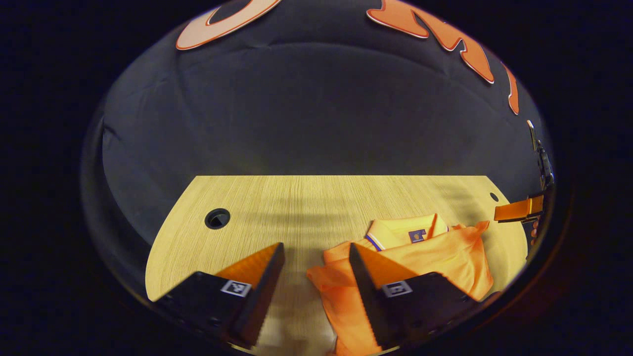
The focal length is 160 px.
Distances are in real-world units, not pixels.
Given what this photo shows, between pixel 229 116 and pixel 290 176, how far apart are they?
19.7 cm

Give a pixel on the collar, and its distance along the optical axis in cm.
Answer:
(403, 232), 23.6 cm

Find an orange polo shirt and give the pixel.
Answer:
(445, 254)

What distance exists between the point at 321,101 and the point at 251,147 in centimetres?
17.0

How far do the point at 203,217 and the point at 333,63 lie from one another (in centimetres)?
38.2

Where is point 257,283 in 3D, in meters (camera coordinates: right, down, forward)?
(-0.036, 0.073, 0.075)

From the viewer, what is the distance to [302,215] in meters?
0.266

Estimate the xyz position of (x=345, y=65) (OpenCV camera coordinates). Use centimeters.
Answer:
(5.0, -21.3, 18.8)

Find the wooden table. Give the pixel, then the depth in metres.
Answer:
[296, 198], 0.300 metres

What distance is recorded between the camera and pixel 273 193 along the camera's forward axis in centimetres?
30.6

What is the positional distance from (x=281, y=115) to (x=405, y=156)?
0.287 m

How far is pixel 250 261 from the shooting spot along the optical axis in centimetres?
10.4

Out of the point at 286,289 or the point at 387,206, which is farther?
the point at 387,206

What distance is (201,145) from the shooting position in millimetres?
276

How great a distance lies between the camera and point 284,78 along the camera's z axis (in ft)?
0.674

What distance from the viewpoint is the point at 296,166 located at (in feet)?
1.103

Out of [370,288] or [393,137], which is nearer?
[370,288]

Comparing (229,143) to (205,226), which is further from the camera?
(229,143)

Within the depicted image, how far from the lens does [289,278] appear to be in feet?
0.571

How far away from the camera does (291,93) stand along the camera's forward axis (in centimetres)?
22.5
